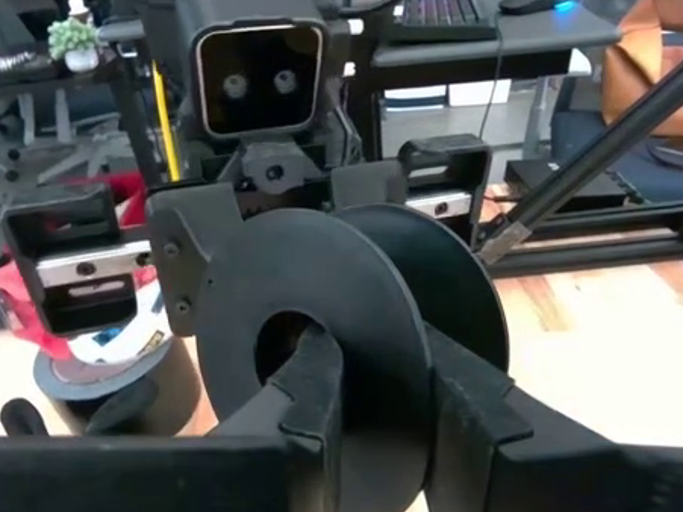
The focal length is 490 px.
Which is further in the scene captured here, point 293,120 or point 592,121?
point 592,121

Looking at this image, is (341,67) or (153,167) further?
(153,167)

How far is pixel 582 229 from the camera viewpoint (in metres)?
0.524

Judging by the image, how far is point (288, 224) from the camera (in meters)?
0.100

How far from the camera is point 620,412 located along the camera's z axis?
0.361 meters

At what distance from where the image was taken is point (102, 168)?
8.295ft

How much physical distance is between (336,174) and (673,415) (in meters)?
0.333

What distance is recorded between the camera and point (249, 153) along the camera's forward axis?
0.581 ft

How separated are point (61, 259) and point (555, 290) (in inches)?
17.03

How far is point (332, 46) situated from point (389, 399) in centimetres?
13.1

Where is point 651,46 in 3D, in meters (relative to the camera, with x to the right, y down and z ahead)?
(0.767, -0.520, 1.252)

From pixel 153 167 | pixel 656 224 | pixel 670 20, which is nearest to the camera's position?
pixel 656 224

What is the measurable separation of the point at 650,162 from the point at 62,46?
167.0 cm

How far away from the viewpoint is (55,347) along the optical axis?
0.339 meters

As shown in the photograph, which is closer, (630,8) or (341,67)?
(341,67)

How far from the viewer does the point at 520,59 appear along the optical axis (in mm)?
768

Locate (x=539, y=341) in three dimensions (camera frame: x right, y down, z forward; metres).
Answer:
(0.167, 0.073, 0.422)

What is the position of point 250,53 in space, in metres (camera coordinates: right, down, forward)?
(-0.031, -0.068, 0.164)

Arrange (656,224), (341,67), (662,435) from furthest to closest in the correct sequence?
(656,224) → (662,435) → (341,67)

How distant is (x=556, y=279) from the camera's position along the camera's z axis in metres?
0.487

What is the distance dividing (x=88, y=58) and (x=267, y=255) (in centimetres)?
172.2

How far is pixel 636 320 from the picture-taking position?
0.434 metres

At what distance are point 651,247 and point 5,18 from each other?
266.6 cm
